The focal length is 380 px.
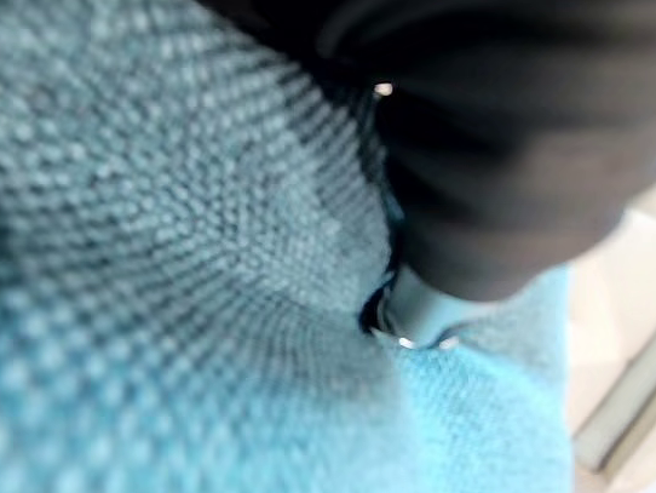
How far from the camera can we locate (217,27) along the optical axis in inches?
2.48

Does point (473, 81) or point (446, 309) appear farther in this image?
point (446, 309)

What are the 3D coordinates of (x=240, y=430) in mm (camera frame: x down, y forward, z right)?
(27, 53, -13)

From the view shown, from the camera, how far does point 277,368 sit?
6.4 centimetres

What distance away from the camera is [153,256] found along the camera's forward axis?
2.31 inches

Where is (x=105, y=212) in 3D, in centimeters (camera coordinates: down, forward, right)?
(-0.5, 5.7, -3.3)

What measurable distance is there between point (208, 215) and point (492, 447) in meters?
0.091

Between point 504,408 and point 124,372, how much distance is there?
0.314ft

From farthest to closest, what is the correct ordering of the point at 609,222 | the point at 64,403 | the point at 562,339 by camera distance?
the point at 562,339
the point at 609,222
the point at 64,403

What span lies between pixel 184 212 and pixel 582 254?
0.069 meters

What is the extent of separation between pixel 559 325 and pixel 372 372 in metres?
0.074

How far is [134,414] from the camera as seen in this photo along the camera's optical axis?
0.147 ft

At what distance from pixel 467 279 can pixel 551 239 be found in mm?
16

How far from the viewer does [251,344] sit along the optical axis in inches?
2.48

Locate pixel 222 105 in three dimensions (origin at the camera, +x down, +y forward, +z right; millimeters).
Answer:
(-23, 64, -18)

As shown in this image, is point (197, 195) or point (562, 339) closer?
point (197, 195)

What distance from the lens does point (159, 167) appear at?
0.200 ft

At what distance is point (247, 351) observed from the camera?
0.062m

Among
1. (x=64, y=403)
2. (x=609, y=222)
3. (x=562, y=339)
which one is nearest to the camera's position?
(x=64, y=403)

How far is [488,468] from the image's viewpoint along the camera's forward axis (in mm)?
94

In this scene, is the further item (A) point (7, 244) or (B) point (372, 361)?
(B) point (372, 361)

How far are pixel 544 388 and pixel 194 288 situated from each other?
4.21 inches

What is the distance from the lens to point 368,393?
0.077m
